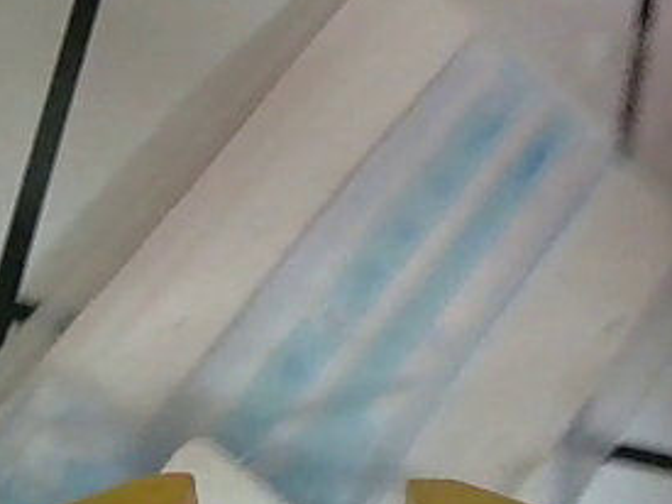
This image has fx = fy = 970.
- Which is further off, the spot at pixel 98,294 or the spot at pixel 614,157?
- the spot at pixel 614,157
- depth of the spot at pixel 326,162
Give it in centimetres.
- approx. 15.8 cm
- what depth is the spot at pixel 511,42 at
Give it in centimetres.
- approx. 17.2 cm
- Determine whether the spot at pixel 169,143 or the spot at pixel 575,3 is closer to the camera.
- the spot at pixel 169,143
- The spot at pixel 348,123 is less than 7 cm from camera, true?
- no
- What's the spatial distance between the spot at pixel 169,143 and the spot at pixel 98,294 in centimetres?
- approx. 2.6 cm
